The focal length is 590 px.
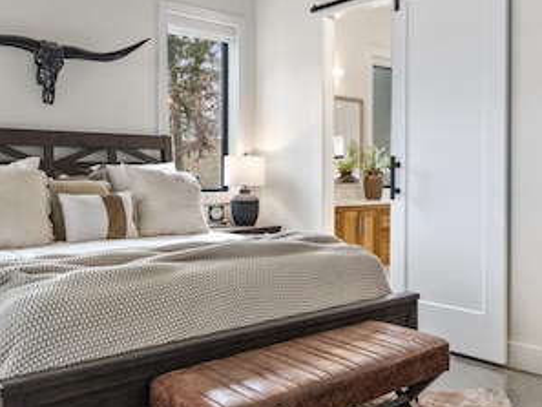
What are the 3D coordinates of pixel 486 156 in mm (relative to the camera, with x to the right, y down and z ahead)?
(1353, -310, 3827)

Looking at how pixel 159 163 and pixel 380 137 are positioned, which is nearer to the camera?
pixel 159 163

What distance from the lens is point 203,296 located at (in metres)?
2.30

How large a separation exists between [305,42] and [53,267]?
3390mm

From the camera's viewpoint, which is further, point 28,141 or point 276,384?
point 28,141

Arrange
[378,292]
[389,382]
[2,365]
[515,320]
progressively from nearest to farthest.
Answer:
1. [2,365]
2. [389,382]
3. [378,292]
4. [515,320]

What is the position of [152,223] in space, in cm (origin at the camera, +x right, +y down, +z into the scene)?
(-78, 13, 381)

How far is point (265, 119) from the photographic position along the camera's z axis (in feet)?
17.7

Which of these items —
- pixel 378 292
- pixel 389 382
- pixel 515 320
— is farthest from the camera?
pixel 515 320

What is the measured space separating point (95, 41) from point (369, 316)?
9.76 ft

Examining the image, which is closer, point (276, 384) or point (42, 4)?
point (276, 384)

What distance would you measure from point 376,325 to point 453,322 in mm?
1586

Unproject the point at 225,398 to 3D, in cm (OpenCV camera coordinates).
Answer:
(-15, 59, 184)

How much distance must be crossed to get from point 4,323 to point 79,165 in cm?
256

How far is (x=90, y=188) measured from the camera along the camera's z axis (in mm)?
3690

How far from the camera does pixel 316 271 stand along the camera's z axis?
9.06ft

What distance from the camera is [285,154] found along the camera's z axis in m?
5.23

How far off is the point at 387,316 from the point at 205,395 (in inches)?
52.8

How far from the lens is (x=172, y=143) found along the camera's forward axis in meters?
4.92

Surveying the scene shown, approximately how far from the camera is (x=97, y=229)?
348 cm

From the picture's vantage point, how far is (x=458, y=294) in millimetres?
4046

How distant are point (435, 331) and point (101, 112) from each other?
2915mm

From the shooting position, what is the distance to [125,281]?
6.98 ft
